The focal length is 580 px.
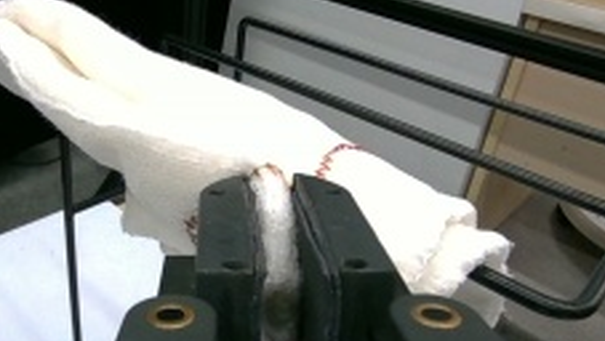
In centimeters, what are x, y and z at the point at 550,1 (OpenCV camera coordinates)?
(47.8, -33.1, 122.2)

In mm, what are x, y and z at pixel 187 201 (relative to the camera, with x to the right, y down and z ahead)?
(-26, 7, 130)

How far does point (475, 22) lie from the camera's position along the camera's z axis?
1022mm

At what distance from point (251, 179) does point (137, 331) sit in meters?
0.061

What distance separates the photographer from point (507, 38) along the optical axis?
3.262 feet

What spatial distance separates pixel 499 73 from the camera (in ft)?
4.389

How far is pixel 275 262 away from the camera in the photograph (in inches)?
3.91

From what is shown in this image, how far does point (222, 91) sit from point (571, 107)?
130.0cm

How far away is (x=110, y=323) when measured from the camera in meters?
0.442

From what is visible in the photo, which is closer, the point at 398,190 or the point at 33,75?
the point at 398,190

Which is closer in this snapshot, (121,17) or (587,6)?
(587,6)

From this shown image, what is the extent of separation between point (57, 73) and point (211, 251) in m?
0.111

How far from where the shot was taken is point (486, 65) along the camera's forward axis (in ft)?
4.433

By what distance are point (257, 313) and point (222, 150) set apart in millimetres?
58

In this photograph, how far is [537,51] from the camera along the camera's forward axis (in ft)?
3.188

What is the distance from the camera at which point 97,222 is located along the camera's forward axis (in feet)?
1.792

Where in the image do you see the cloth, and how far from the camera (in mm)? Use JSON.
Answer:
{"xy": [163, 118], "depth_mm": 147}

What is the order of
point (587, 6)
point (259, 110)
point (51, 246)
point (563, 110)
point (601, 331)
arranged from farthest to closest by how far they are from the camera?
point (601, 331) > point (563, 110) > point (587, 6) > point (51, 246) > point (259, 110)
